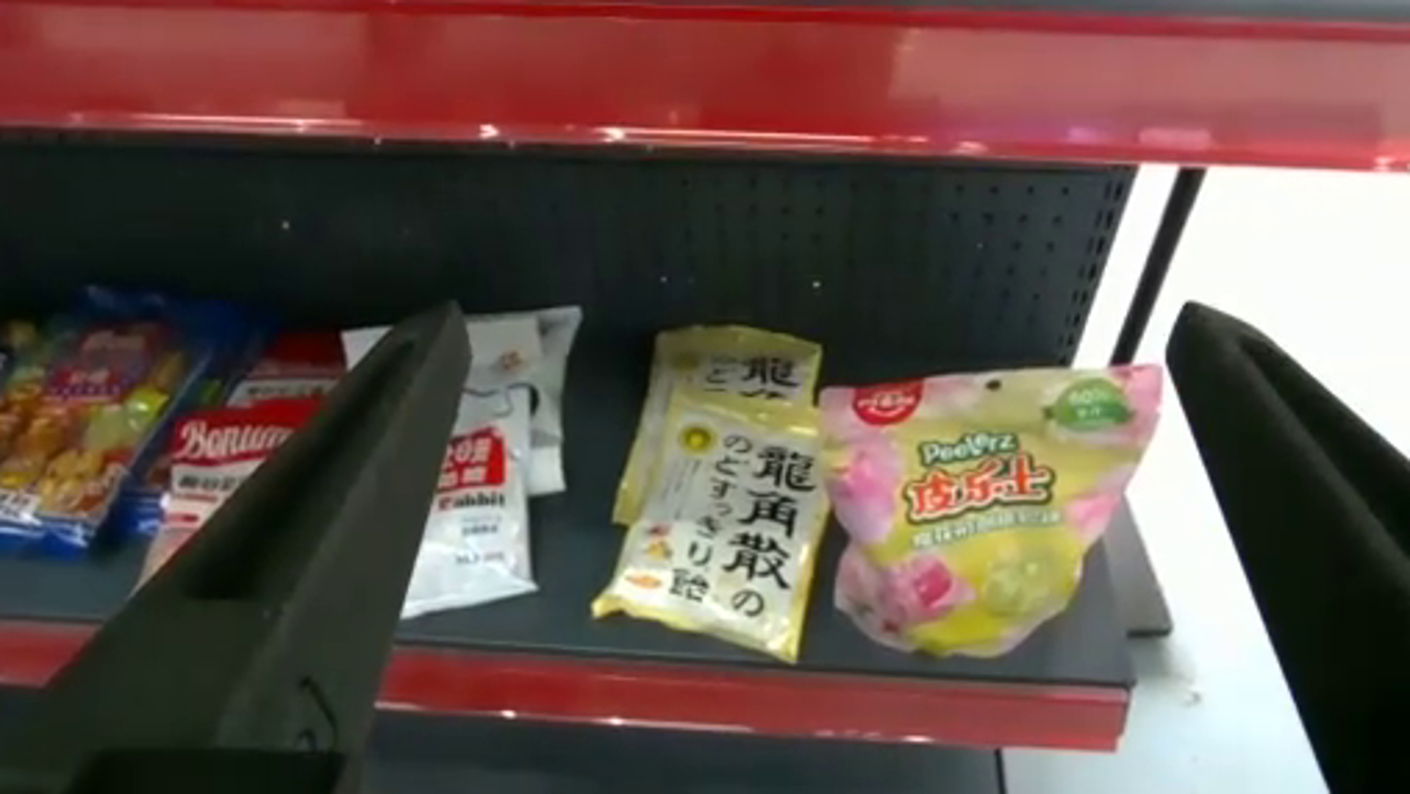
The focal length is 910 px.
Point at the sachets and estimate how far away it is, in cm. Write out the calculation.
Location: (723, 506)
Edge pixels: (642, 495), (821, 537)
Span in pixels = √((821 − 642)² + (537 − 495)²) = 184 px
Real span ≈ 12.4 cm
Depth = focal length × real span ÷ span in pixels = 910 × 12.4 ÷ 184 = 61.3 cm
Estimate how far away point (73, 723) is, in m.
0.065
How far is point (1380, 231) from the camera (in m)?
1.739
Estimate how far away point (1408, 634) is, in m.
0.079
